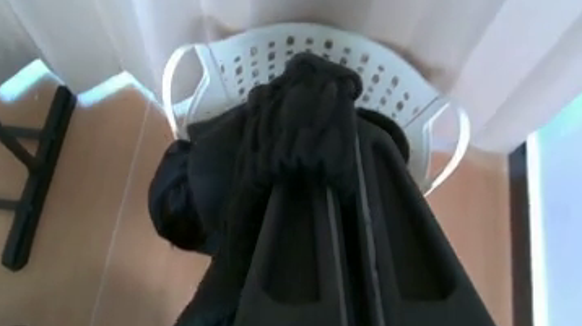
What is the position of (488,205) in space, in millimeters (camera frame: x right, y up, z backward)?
(433, -92, -1148)

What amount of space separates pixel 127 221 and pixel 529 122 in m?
0.83

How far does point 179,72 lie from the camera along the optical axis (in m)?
0.81

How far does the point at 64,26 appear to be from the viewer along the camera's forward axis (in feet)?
3.22

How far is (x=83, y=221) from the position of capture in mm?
1090

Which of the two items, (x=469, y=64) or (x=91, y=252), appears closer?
(x=469, y=64)

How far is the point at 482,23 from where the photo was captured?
797mm

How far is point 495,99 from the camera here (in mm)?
985

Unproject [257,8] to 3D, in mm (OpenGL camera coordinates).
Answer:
(-52, 249, -850)

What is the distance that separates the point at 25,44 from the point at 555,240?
1140 millimetres

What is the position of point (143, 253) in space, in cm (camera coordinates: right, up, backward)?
(-29.5, -18.3, -107.1)

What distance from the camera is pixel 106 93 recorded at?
1206 mm

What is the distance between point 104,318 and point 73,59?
0.52 m

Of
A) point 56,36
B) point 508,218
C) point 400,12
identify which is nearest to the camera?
point 400,12

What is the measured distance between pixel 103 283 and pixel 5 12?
56.6 cm

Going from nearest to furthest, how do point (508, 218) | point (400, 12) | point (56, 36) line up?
point (400, 12) < point (56, 36) < point (508, 218)

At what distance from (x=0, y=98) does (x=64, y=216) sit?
1.087ft

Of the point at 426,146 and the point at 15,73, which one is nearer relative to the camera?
the point at 426,146

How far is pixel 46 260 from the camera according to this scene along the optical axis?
41.54 inches

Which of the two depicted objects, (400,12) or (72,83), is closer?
(400,12)

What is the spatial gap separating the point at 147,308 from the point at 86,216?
232 millimetres

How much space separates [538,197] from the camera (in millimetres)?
1036

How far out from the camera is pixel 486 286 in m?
1.08
